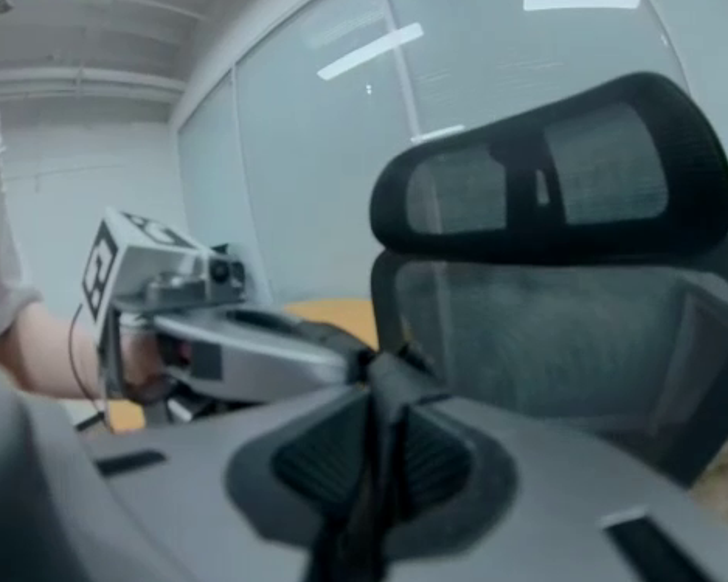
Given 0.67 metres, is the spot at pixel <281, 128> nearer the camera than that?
No
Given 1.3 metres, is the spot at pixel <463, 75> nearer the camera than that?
Yes
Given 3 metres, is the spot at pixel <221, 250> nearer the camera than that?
Yes
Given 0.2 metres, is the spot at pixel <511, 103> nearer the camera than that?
No
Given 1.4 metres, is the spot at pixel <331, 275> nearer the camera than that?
Yes
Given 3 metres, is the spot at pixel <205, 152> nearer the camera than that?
Yes
